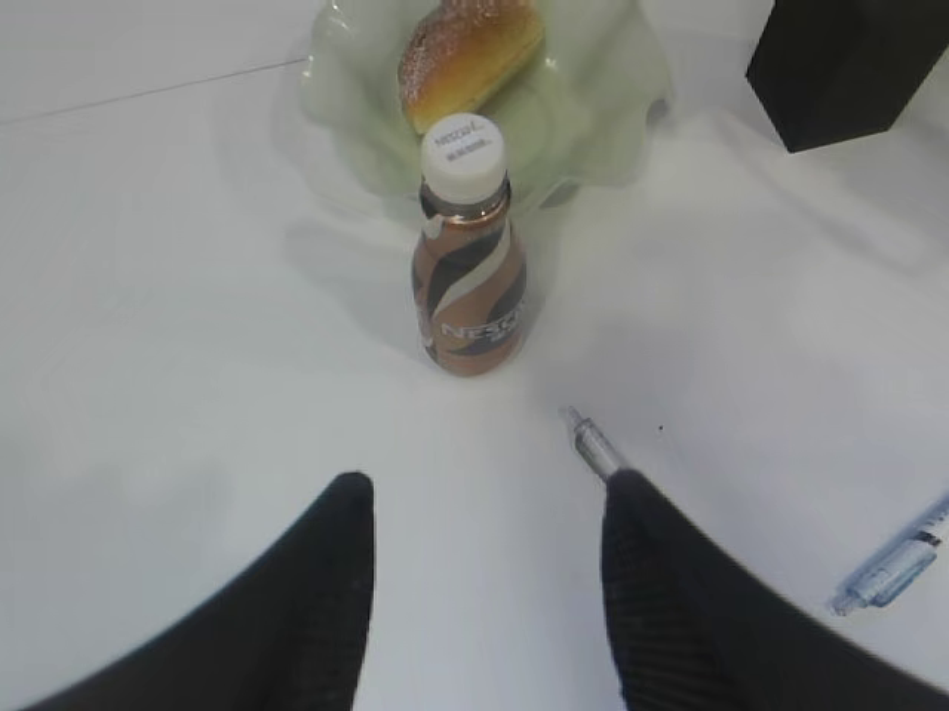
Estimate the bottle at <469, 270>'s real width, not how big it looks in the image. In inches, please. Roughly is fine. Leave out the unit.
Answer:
2
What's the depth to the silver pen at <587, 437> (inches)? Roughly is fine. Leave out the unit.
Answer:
15
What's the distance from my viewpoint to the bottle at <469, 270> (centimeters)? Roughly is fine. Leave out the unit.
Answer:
32
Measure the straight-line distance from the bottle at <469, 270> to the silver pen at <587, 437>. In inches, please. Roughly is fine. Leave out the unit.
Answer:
5
